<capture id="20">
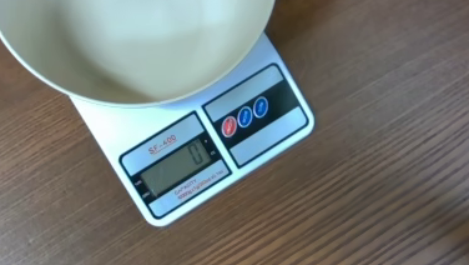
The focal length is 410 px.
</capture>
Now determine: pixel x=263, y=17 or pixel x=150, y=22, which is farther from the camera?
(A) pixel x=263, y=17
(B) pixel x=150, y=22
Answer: (B) pixel x=150, y=22
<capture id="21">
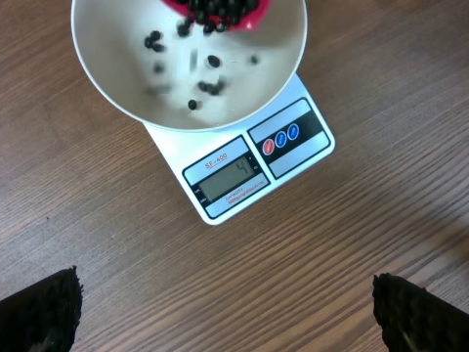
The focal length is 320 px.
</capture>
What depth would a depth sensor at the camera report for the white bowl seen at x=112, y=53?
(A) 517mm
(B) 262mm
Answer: (B) 262mm
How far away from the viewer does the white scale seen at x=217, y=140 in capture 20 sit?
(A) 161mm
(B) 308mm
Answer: (B) 308mm
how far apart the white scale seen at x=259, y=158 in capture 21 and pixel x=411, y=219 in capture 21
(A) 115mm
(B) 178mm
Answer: (B) 178mm
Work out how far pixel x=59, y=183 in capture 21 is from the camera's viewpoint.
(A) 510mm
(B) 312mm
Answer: (B) 312mm
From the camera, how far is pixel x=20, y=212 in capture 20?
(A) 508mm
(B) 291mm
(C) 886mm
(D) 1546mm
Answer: (B) 291mm
